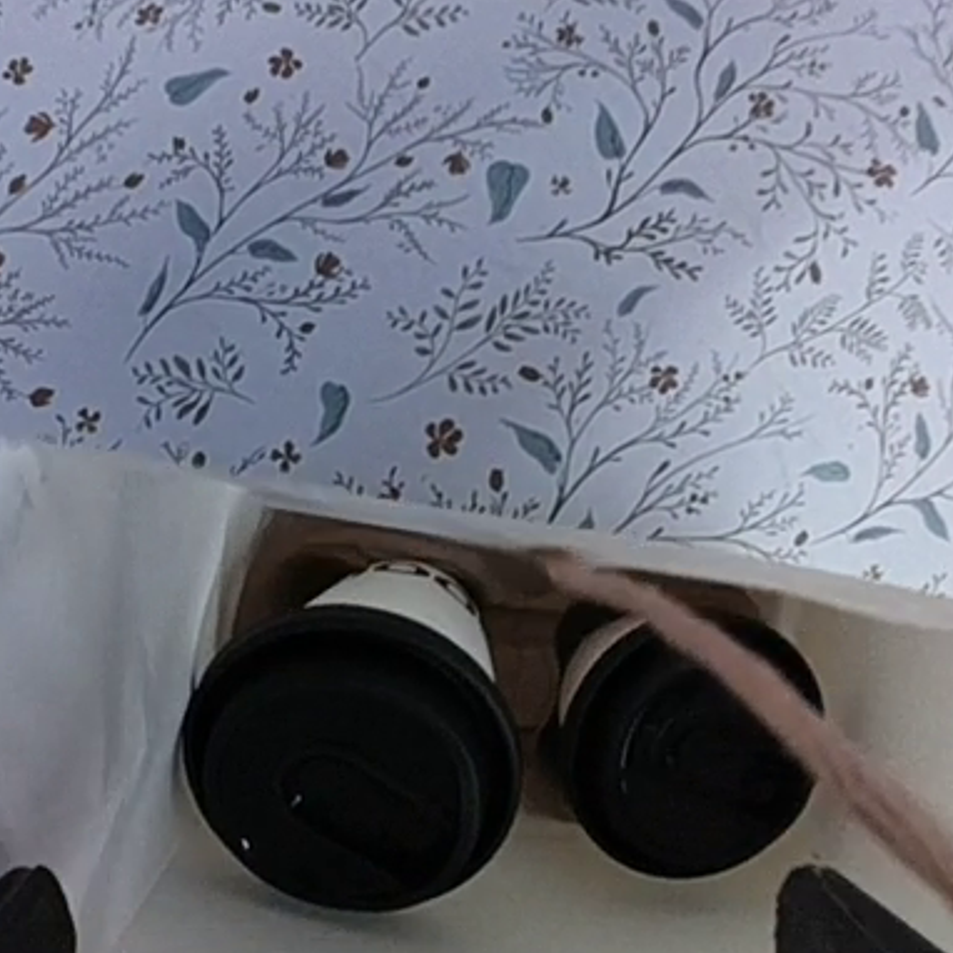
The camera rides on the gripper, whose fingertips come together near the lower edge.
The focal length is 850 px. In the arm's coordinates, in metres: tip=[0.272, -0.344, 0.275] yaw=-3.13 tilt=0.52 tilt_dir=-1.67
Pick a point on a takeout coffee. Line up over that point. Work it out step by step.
Takeout coffee: pixel (353, 752)
Going straight down, the gripper lands at: (395, 741)
Error right in the image ≈ -0.011 m
Error up in the image ≈ -0.004 m
Image right, in the arm's axes = (cos(yaw), sin(yaw)) = (cos(-3.13), sin(-3.13)) = (-1.000, -0.012)
Image up, in the arm's axes = (-sin(yaw), cos(yaw)) = (0.012, -1.000)
Move = error right · image right + error up · image up = -0.011 · (-1.000, -0.012) + (-0.004) · (0.012, -1.000) = (0.011, 0.004) m
Goal = tip + move = (0.272, -0.344) + (0.011, 0.004) = (0.283, -0.340) m
Length of the move = √(0.011² + 0.004²) = 0.012 m
Lined up before the move (within 0.02 m)? 0.012 < 0.02, so yes
